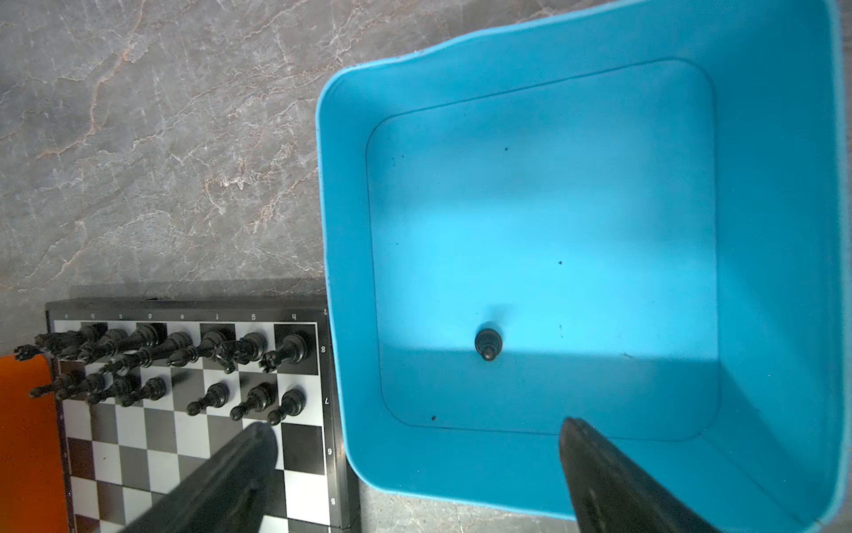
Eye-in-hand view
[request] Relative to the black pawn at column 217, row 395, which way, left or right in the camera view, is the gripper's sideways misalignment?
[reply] Right.
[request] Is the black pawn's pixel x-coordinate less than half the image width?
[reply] Yes.
